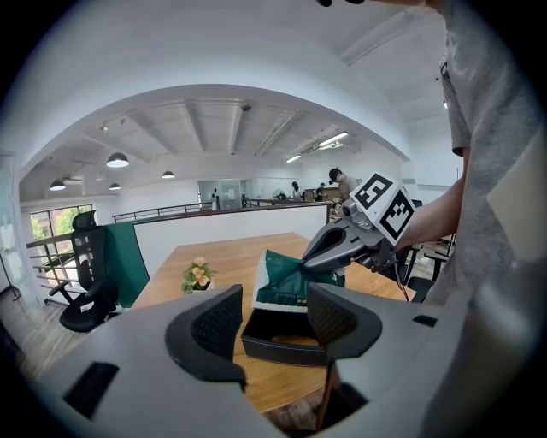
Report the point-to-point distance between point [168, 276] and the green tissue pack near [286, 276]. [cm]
63.2 centimetres
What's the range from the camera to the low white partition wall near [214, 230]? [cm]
98.0 centimetres
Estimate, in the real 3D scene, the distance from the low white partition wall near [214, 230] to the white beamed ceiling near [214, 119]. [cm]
421.8 centimetres
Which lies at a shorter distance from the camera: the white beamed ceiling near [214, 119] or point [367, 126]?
point [367, 126]
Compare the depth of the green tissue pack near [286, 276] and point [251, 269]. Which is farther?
point [251, 269]
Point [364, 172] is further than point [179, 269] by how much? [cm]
324.7 centimetres
